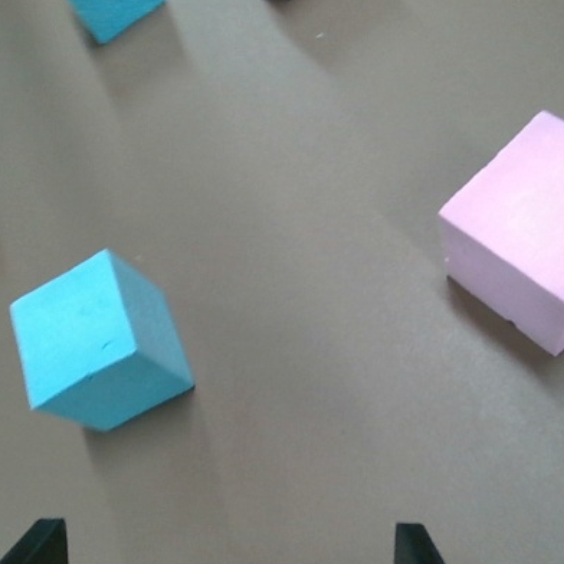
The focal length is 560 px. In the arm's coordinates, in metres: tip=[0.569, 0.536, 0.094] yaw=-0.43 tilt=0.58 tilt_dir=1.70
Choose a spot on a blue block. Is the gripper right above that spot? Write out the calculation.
Blue block: at (98, 340)
Where the gripper would land: (321, 536)
Offset right in the image ~ -0.087 m
Offset up in the image ~ 0.088 m
Image right, in the arm's axes = (cos(yaw), sin(yaw)) = (cos(-0.43), sin(-0.43)) = (0.909, -0.417)
Image up, in the arm's axes = (-sin(yaw), cos(yaw)) = (0.417, 0.909)
Move = offset right * image right + offset up * image up = -0.087 * (0.909, -0.417) + 0.088 * (0.417, 0.909) = (-0.042, 0.116) m
New position = tip + move = (0.569, 0.536) + (-0.042, 0.116) = (0.527, 0.652) m
Length of the move = sqrt((-0.042)**2 + 0.116**2) = 0.123 m
Lined up (within 0.02 m)? 0.123 >= 0.02, so no
